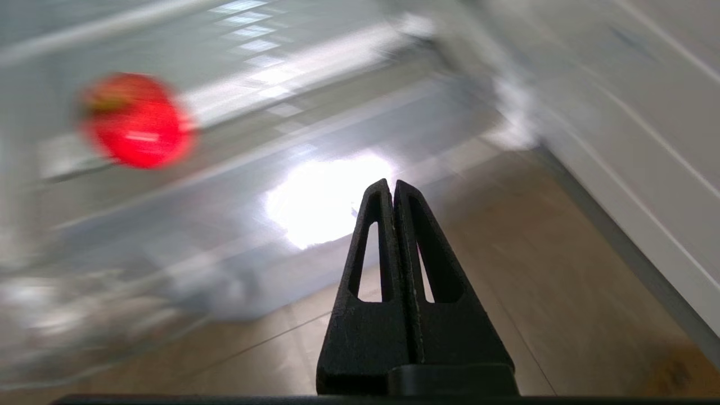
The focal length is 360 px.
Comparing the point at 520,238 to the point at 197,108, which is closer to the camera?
the point at 197,108

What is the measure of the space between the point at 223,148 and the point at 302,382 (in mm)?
834

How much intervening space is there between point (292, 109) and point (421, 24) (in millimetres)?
191

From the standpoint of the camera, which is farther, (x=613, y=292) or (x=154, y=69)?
(x=613, y=292)

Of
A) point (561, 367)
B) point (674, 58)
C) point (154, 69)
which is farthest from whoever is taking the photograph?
point (561, 367)

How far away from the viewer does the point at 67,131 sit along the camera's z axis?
15.07 inches

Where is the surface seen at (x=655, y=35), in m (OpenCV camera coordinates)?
(0.193, -0.110, 0.234)

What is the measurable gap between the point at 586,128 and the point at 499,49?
126 millimetres

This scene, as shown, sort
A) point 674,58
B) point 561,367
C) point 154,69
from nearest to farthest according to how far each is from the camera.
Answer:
point 674,58 → point 154,69 → point 561,367

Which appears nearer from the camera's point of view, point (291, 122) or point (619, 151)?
point (619, 151)

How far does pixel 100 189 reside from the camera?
16.23 inches

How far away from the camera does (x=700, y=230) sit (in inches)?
10.40

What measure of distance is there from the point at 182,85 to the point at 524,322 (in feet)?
3.620

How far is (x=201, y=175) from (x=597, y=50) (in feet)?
1.323

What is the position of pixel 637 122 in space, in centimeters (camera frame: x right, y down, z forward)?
(21.1, -6.2, 27.2)

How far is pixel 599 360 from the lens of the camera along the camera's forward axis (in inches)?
41.04

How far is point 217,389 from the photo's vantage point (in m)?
1.008

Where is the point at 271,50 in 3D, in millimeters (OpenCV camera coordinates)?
(-103, -177, 418)

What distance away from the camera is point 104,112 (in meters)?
0.287

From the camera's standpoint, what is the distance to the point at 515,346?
1.067m

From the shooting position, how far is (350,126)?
447 mm

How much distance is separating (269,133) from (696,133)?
1.290ft

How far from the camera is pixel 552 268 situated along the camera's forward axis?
1169 millimetres
